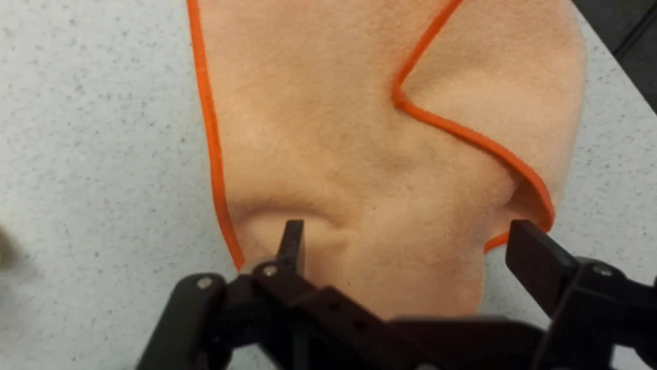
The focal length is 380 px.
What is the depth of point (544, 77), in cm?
18.7
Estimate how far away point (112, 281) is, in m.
0.212
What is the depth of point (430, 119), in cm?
18.8
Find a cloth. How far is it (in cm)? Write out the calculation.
Position in the image: (391, 107)
Endpoints: (210, 159), (568, 159)
Span in the image = 568 - 210 = 358 px
Actual span: about 17.1 cm
Depth = focal length * actual span / span in the image = 380 * 17.1 / 358 = 18.2 cm
